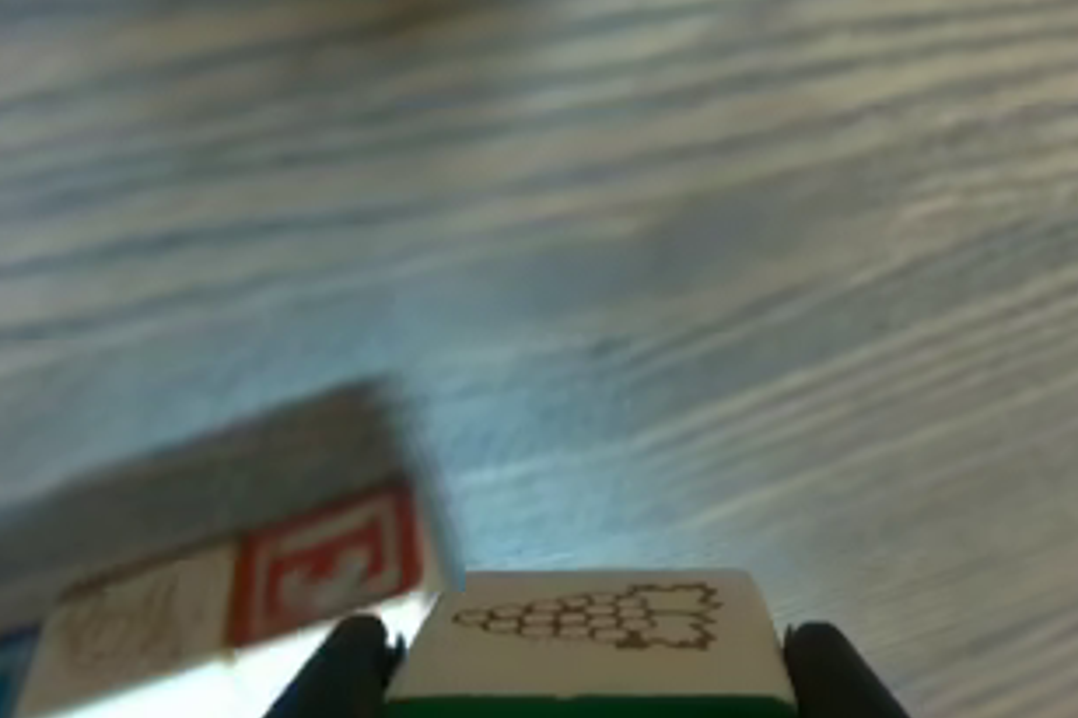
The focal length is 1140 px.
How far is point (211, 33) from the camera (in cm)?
15.5
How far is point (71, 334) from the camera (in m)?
0.165
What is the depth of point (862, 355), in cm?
19.9
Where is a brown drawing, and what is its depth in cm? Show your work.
Position in the image: (645, 618)
Edges: (456, 616), (715, 616)
Size in pixels = 715 - 456 = 259 px
True size ≈ 2.2 cm
Depth = focal length * true size / size in pixels = 1140 * 2.2 / 259 = 9.7 cm
